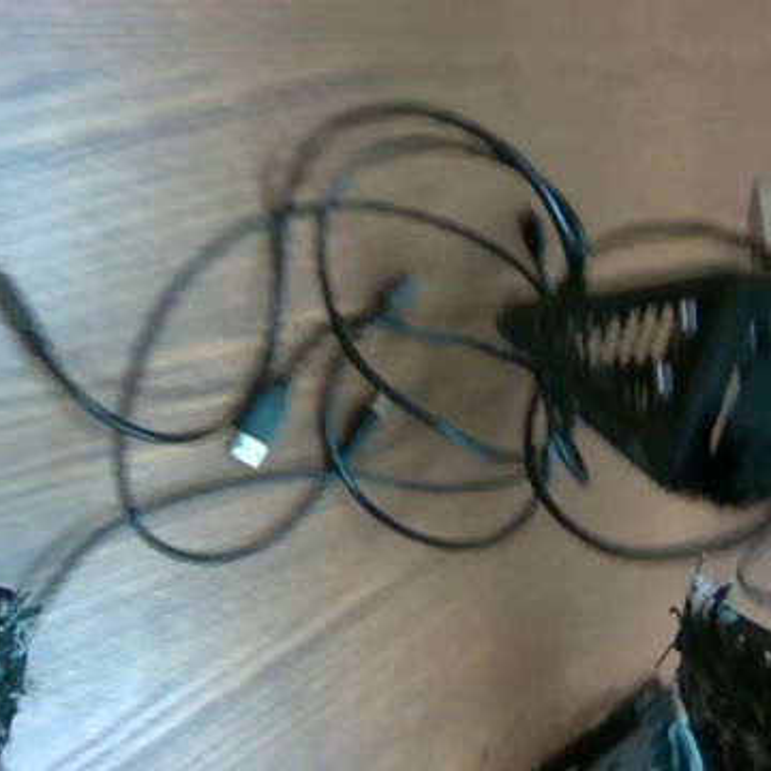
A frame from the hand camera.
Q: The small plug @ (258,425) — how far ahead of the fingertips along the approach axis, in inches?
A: Approximately 9.3 in.
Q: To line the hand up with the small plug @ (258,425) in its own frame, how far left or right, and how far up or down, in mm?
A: Left 52 mm, down 100 mm.
